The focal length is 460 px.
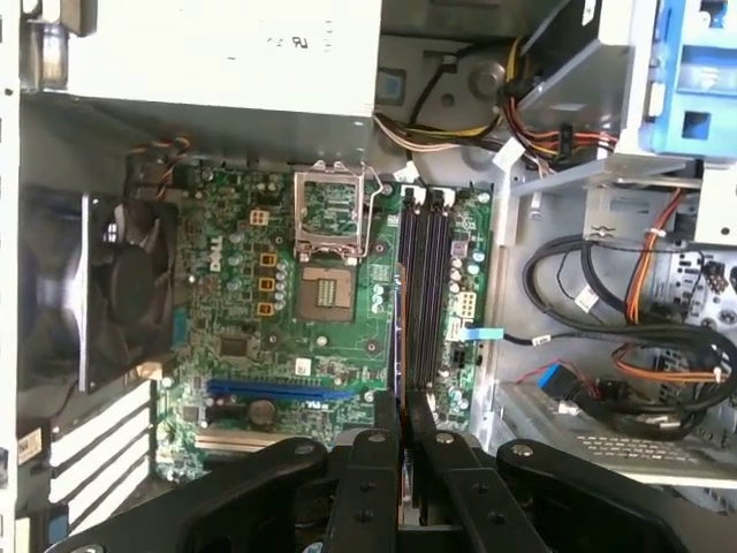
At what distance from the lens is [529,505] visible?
103mm

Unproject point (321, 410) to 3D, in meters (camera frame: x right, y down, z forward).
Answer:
(-0.037, 0.100, 0.353)

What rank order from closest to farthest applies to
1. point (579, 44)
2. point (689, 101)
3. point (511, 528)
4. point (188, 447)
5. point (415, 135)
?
point (511, 528) → point (689, 101) → point (579, 44) → point (415, 135) → point (188, 447)

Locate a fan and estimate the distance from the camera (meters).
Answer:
(116, 289), 0.226 meters

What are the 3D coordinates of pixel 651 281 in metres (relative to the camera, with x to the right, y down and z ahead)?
(0.225, 0.000, 0.361)

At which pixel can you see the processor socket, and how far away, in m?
[325, 247], 0.333 m

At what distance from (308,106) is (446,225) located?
0.166 m

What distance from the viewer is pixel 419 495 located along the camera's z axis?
0.119 m

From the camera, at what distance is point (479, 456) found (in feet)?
0.356

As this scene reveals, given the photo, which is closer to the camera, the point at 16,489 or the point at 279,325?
the point at 16,489

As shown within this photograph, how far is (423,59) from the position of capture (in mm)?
336

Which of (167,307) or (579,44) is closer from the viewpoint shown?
(579,44)

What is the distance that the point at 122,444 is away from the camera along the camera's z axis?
310 millimetres

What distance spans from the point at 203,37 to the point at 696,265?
0.354 meters

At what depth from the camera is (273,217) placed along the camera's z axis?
0.337 m

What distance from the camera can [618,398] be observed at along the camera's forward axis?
32.2 centimetres

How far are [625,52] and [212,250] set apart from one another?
28.1 cm

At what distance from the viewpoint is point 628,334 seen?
0.326 meters

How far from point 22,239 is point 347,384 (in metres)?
0.230

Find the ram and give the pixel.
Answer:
[402, 347]
